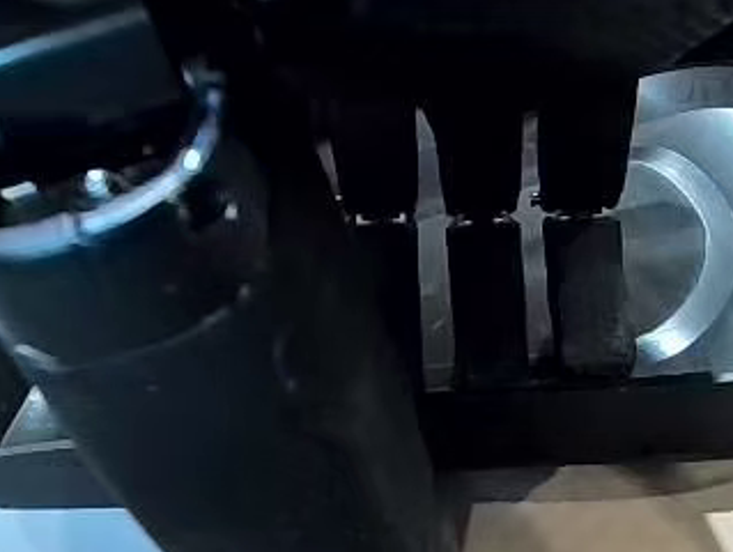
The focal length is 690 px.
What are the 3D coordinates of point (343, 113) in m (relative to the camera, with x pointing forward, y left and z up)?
(0.107, 0.003, 0.024)

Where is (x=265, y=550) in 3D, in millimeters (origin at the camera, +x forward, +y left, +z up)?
(73, 11, -29)

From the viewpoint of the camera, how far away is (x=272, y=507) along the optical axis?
0.07 metres

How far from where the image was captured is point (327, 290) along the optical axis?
6.5cm

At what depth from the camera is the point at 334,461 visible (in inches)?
2.71

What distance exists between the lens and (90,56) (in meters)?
0.06

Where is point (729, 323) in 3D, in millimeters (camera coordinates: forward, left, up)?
(140, -76, -10)

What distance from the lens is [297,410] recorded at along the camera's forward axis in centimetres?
6.4

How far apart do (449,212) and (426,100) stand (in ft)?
0.11

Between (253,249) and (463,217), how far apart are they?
2.80 inches

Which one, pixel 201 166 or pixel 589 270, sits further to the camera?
pixel 589 270

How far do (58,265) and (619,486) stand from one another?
9.2 cm

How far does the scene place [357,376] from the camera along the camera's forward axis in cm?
6.9

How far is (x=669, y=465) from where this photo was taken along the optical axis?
107mm

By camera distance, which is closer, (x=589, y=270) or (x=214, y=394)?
(x=214, y=394)

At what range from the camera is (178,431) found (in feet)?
0.21

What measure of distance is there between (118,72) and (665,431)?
0.300 ft

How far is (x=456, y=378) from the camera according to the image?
0.11 meters

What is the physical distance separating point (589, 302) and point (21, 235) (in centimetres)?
8.7

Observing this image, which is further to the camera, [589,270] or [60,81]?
[589,270]
